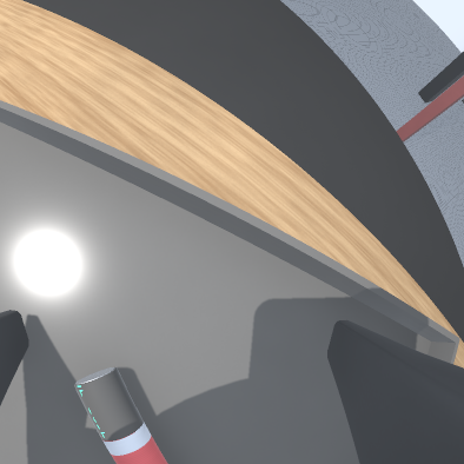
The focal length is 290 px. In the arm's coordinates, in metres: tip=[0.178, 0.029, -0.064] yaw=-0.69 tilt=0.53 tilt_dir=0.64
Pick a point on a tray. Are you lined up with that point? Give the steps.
Tray: at (132, 303)
Going straight down, the gripper lands at: (168, 338)
Error right in the image ≈ -0.012 m
Error up in the image ≈ 0.011 m
Image right, in the arm's axes = (cos(yaw), sin(yaw)) = (cos(-0.69), sin(-0.69)) = (0.771, -0.637)
Image up, in the arm's axes = (-sin(yaw), cos(yaw)) = (0.637, 0.771)
Move = error right × image right + error up × image up = -0.012 × (0.771, -0.637) + 0.011 × (0.637, 0.771) = (-0.002, 0.016) m
Target = tip + move = (0.178, 0.029) + (-0.002, 0.016) = (0.176, 0.045) m
Length of the move = √((-0.002)² + 0.016²) = 0.016 m
Lined up (within 0.02 m)? 0.016 < 0.02, so yes
